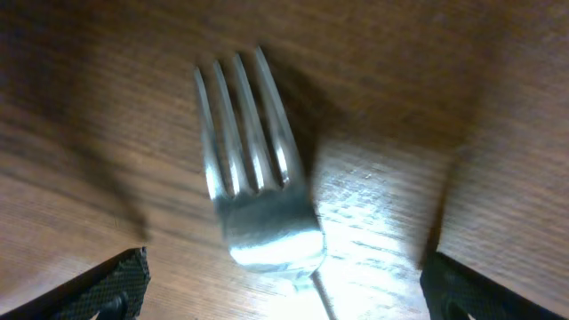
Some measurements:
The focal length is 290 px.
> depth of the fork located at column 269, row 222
Approximately 85 millimetres.
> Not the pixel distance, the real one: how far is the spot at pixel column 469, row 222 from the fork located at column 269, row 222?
My estimate is 63 millimetres.
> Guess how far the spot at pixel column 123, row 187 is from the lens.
The camera is 95 millimetres from the spot at pixel column 123, row 187.
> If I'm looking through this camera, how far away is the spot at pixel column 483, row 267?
Depth: 97 millimetres.
